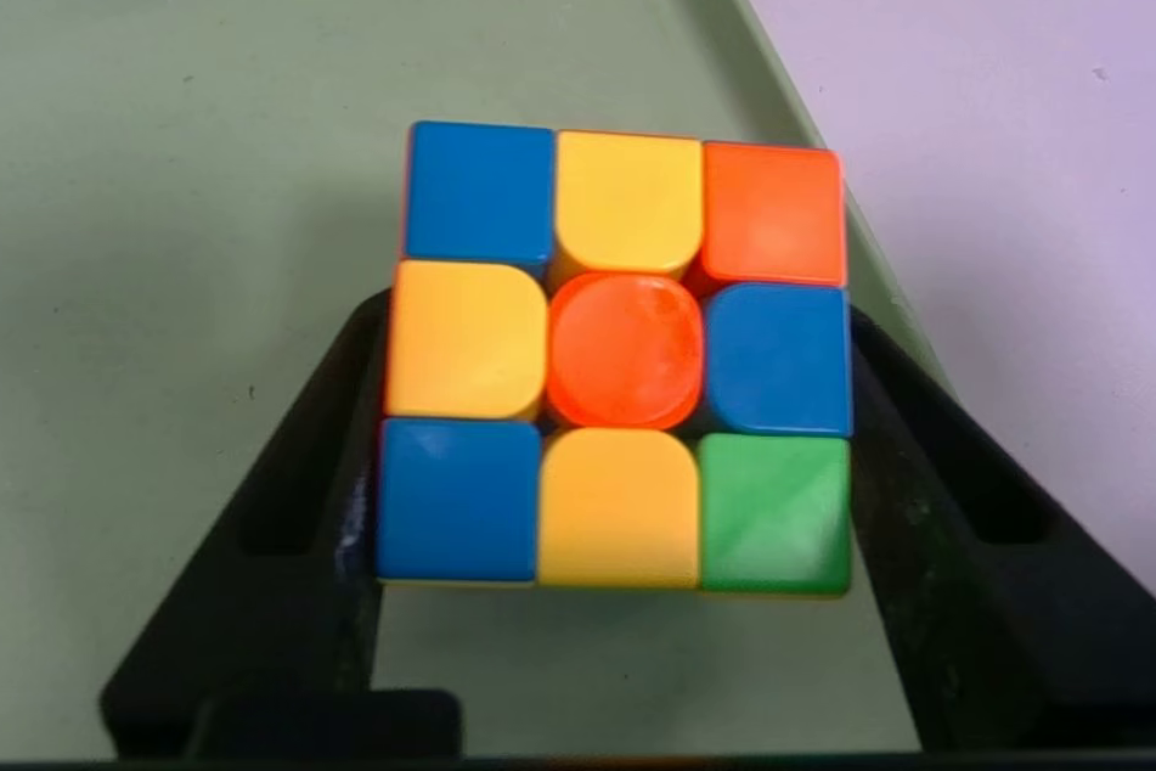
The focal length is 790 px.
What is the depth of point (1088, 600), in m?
0.076
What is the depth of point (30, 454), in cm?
13.8
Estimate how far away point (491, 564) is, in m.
0.092
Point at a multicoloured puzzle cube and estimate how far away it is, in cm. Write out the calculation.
Position in the image: (620, 358)
Edges: (389, 350), (849, 372)
Span in the image = √((849 - 389)² + (372 - 350)²) = 461 px
True span ≈ 5.9 cm
Distance = focal length · true span / span in the image = 790 · 5.9 / 461 = 10.1 cm
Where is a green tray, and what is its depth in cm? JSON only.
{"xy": [13, 262], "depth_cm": 14.4}
